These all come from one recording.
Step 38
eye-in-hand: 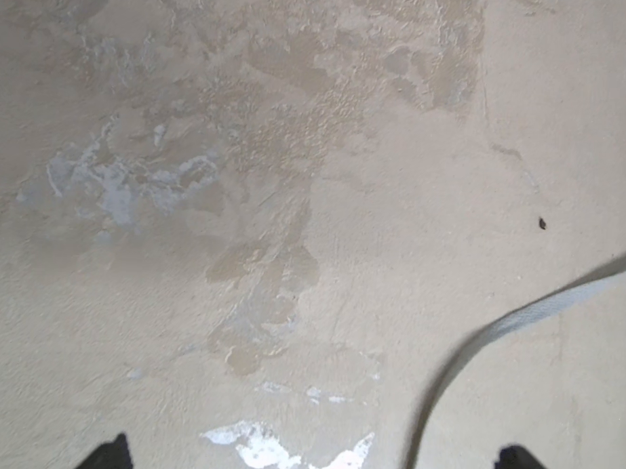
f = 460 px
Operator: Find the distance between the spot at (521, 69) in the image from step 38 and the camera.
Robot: 237 mm
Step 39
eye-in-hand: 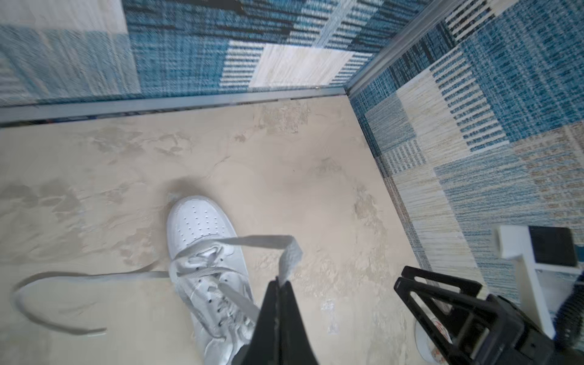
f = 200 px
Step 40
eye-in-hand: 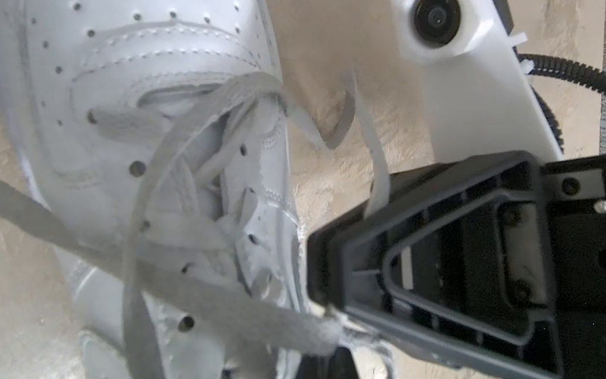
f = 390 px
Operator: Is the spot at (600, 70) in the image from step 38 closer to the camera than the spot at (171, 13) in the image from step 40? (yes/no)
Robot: no
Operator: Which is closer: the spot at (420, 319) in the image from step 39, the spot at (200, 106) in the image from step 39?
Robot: the spot at (420, 319) in the image from step 39
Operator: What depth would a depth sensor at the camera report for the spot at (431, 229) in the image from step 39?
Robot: 562 mm
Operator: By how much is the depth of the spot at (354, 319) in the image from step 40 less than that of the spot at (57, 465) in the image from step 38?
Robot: 89 mm
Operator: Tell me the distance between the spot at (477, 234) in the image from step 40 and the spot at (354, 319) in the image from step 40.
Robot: 56 mm
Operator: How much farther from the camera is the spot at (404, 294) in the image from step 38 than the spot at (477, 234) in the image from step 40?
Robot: 94 mm
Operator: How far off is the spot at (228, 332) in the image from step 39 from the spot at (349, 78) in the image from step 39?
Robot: 640 mm
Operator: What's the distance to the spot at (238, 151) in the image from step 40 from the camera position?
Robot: 114 mm
